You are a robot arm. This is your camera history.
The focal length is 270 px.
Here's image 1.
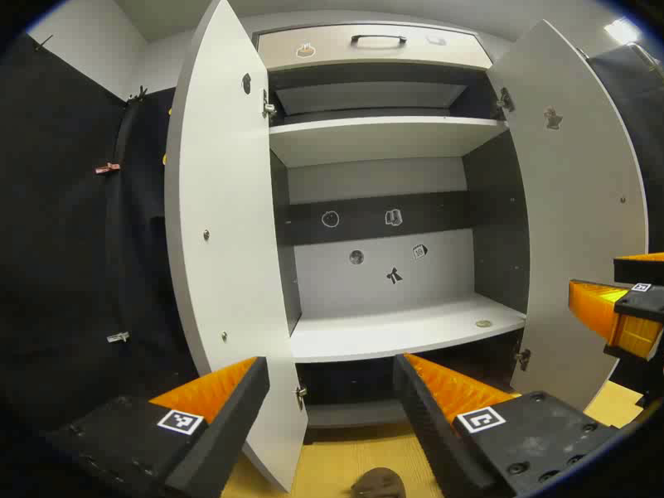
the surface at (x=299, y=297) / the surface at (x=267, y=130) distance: 474 mm
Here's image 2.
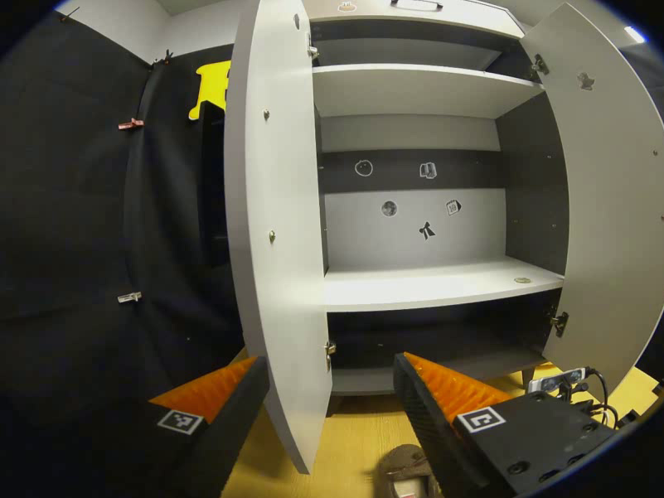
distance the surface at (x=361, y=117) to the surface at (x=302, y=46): 367 mm
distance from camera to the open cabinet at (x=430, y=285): 465 mm
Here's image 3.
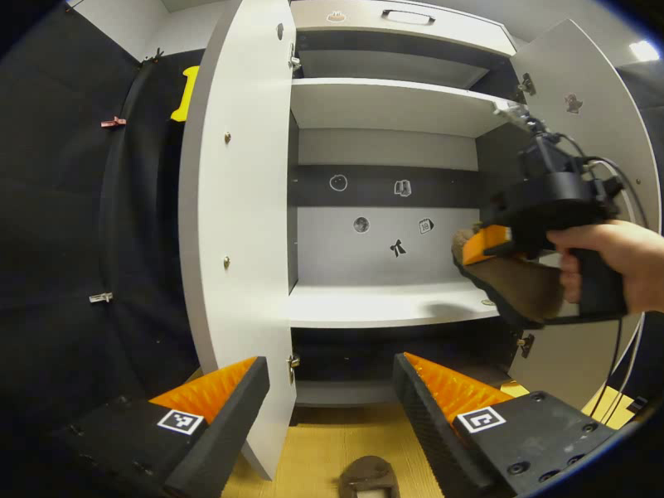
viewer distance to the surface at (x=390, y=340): 653 mm
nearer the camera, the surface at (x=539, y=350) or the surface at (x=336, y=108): the surface at (x=539, y=350)
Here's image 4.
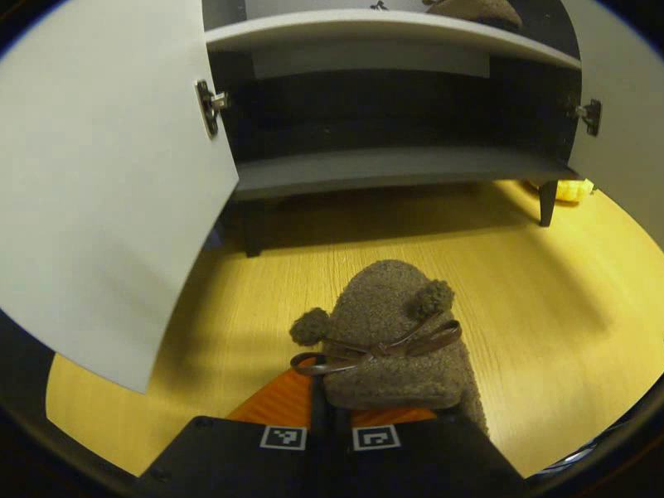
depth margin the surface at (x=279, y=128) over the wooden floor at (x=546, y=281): 163 mm
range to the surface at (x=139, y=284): 118 mm
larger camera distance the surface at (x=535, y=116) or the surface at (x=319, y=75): the surface at (x=319, y=75)
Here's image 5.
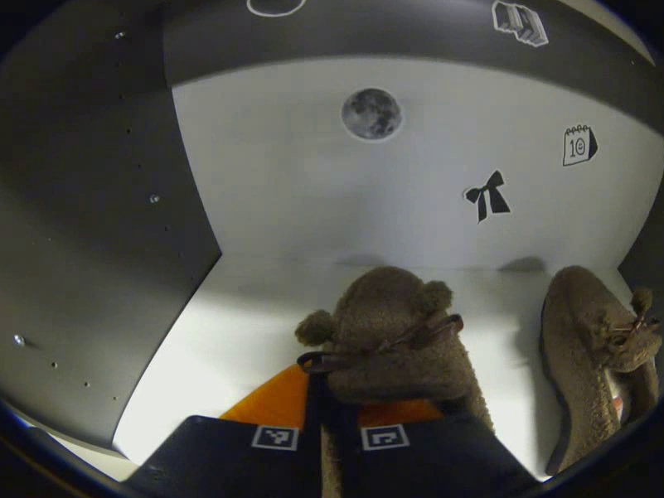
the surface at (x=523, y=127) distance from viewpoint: 127 mm
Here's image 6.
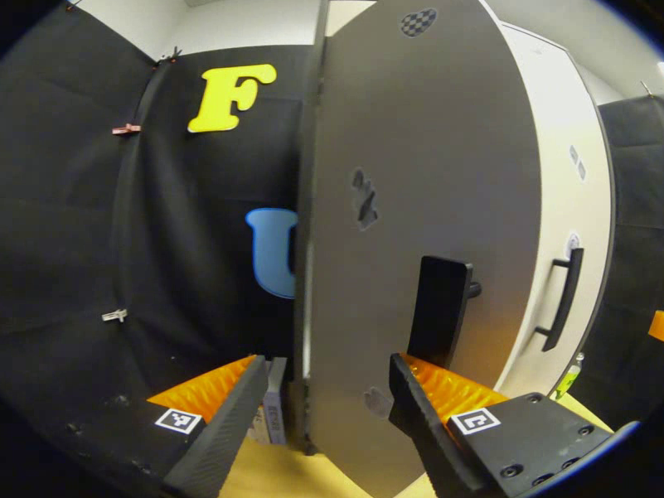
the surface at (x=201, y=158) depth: 730 mm
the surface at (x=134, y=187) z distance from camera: 674 mm
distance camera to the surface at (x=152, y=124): 663 mm
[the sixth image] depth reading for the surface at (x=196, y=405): 81 mm
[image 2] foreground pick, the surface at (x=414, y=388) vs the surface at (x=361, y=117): the surface at (x=414, y=388)
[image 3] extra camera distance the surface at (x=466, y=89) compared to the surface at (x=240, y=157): 370 mm
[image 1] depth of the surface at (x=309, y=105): 596 mm
